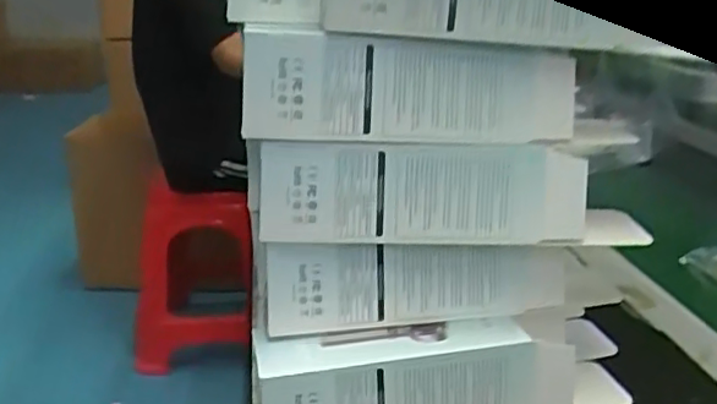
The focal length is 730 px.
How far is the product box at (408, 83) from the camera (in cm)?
42.7
